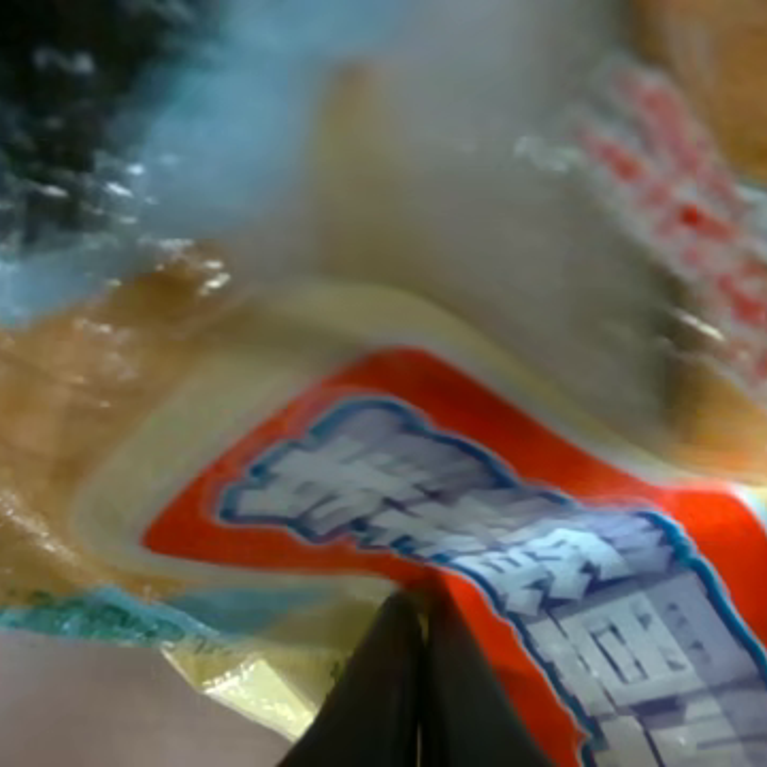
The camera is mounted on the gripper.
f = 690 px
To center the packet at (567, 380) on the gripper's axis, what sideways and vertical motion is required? In the gripper's own frame, pointing the fingers straight at the packet at (567, 380) calls for a shift of 0.020 m right and 0.033 m up.
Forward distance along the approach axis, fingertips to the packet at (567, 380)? 0.011 m forward.
